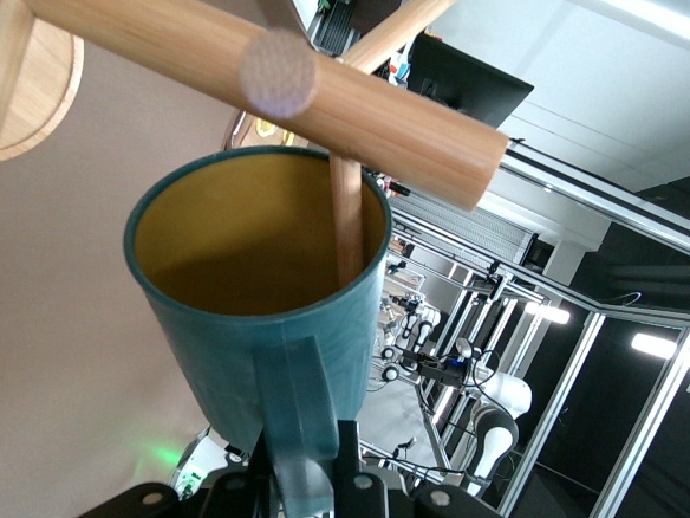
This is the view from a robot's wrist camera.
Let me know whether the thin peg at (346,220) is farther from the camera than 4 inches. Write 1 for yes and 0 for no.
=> 1
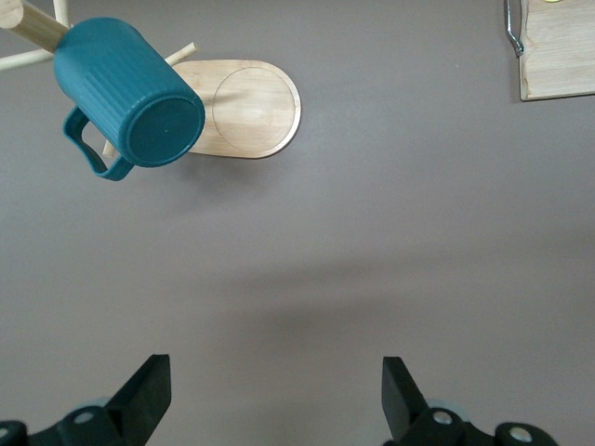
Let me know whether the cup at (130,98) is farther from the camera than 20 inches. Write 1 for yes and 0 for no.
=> 0
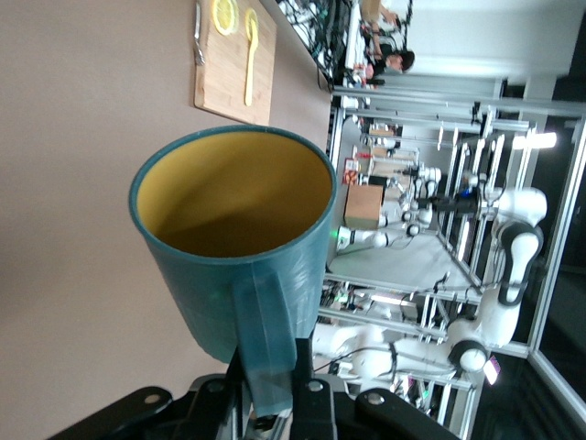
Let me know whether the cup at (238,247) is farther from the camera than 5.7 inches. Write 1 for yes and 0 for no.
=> 1
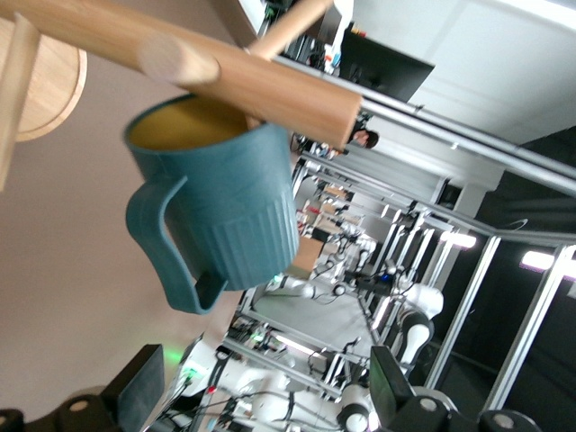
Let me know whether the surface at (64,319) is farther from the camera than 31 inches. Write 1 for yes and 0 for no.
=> 0
